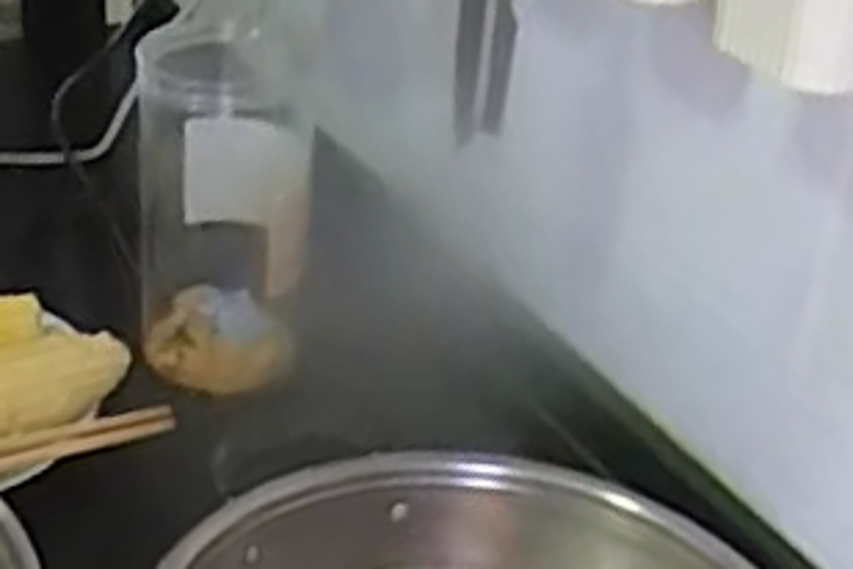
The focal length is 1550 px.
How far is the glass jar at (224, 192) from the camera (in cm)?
90.3
